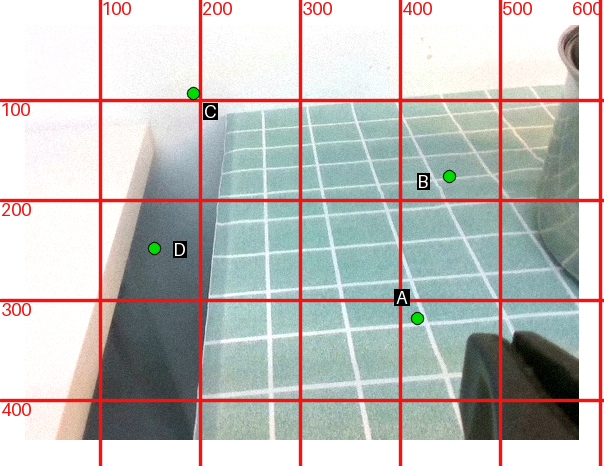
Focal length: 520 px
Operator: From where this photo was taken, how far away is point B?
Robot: around 45.5 cm
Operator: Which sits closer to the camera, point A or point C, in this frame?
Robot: point A
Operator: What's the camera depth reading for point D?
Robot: around 68.6 cm
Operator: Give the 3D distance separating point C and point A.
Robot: around 37.2 cm
